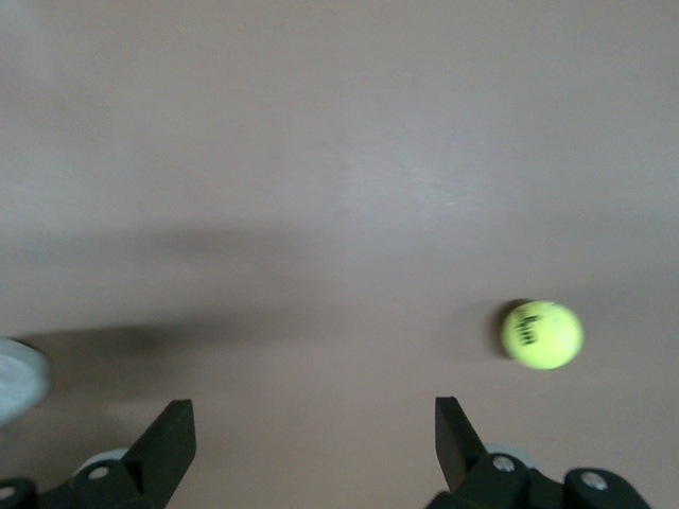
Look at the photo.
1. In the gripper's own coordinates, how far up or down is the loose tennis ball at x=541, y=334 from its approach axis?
Shift 4.0 centimetres down.
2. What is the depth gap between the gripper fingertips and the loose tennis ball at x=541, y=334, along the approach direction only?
21.8 centimetres in the pointing direction.
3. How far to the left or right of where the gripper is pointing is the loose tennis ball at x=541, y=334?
20.2 centimetres right, approximately.
